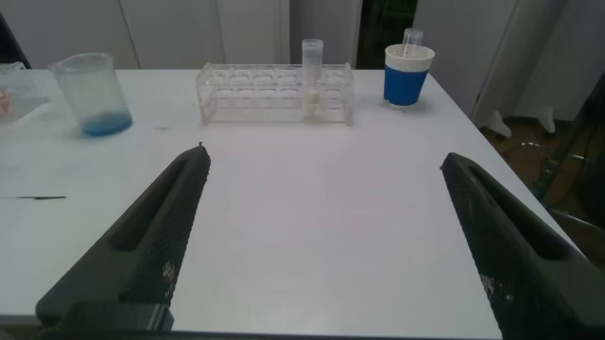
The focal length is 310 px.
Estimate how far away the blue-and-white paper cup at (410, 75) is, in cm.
48.4
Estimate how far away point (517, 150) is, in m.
1.584
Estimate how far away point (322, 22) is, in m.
1.197
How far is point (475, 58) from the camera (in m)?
1.443
